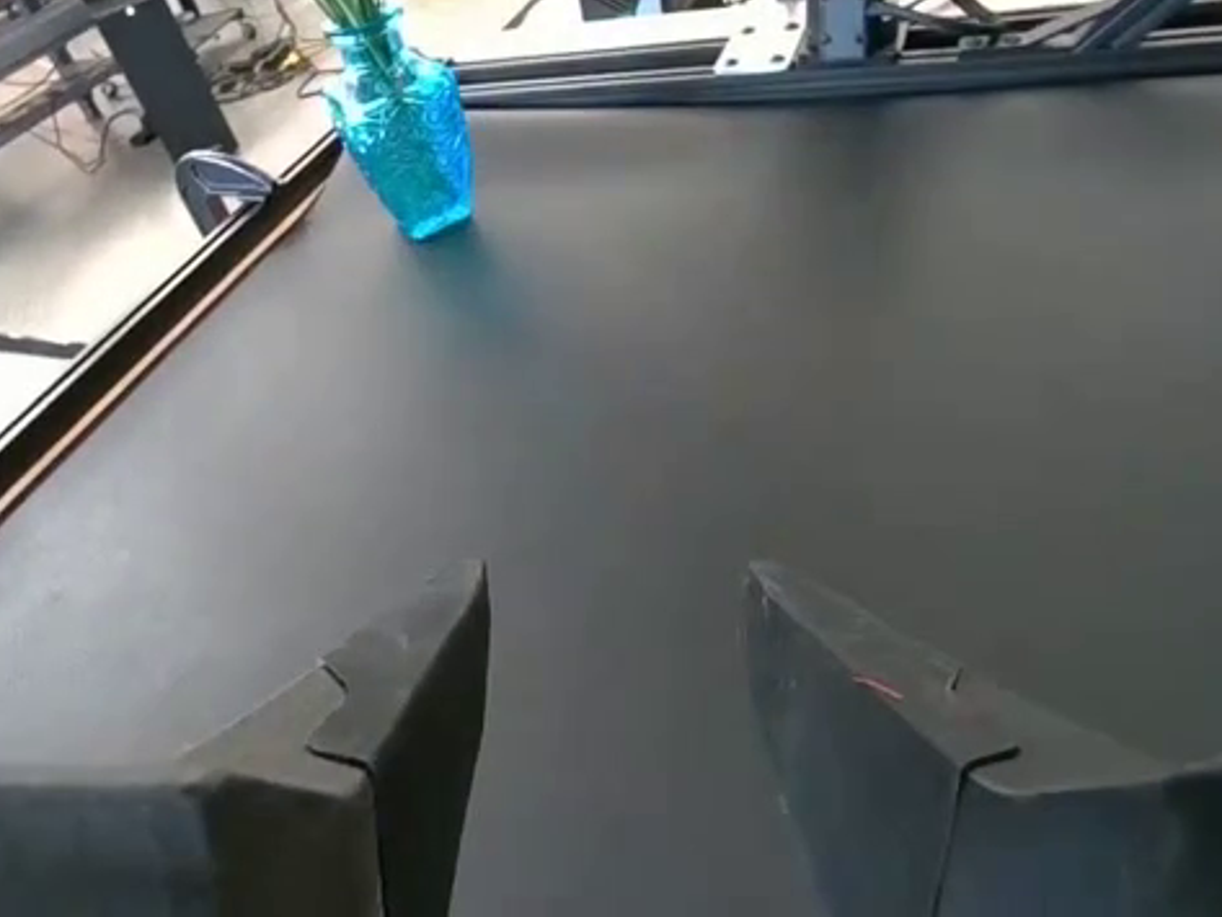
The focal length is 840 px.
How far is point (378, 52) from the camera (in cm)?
46.1
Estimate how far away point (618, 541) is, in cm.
32.3
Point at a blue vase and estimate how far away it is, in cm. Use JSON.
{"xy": [396, 104], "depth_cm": 46.7}
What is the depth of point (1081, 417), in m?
0.312
